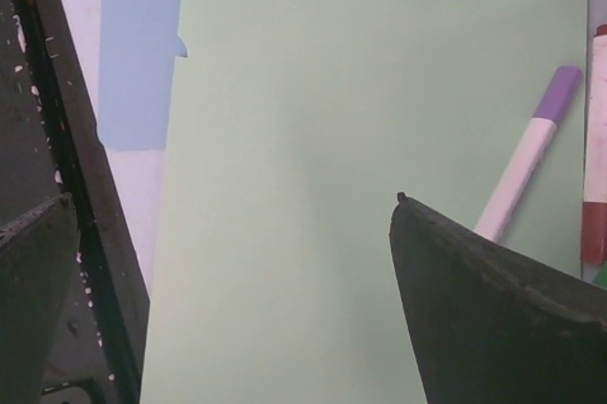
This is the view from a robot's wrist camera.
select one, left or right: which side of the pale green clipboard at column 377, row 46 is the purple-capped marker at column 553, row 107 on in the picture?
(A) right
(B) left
A

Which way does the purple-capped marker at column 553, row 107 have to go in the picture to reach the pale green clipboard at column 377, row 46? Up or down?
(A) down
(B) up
B

